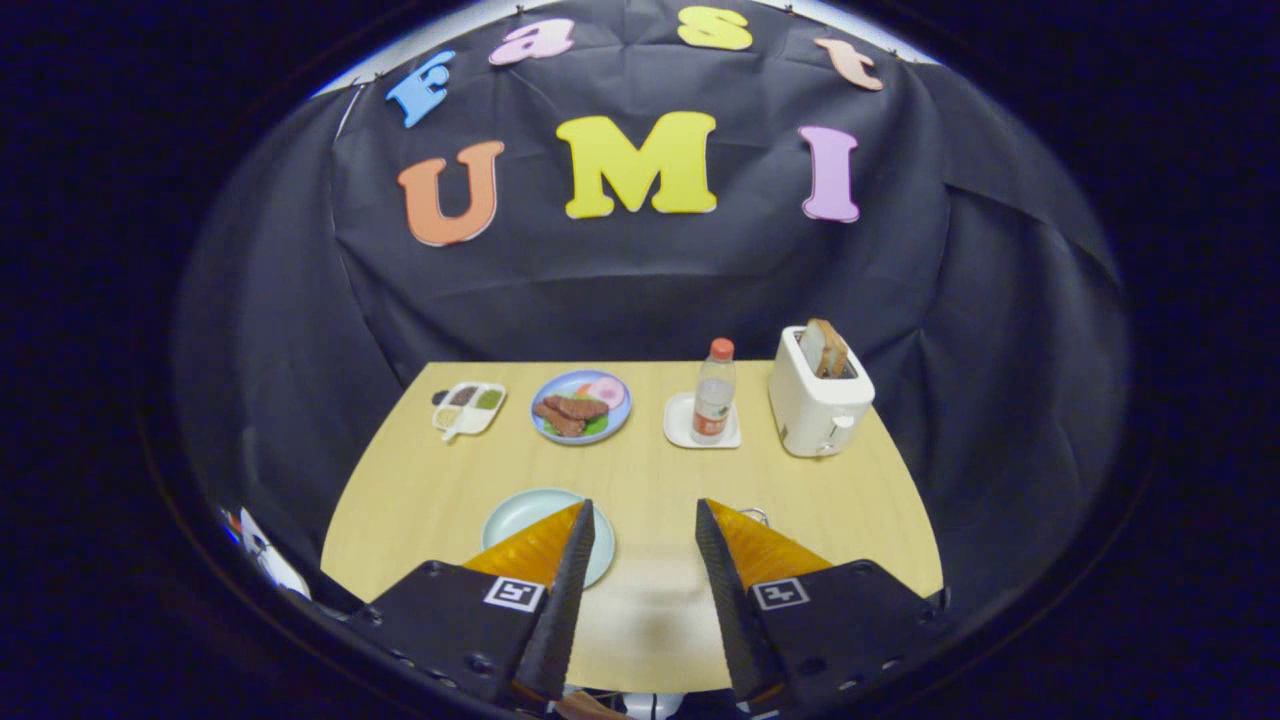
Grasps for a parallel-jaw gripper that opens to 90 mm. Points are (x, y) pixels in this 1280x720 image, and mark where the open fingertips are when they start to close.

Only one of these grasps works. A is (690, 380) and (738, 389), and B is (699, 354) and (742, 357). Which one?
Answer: B

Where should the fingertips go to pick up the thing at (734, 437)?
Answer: [[695, 358], [743, 359]]

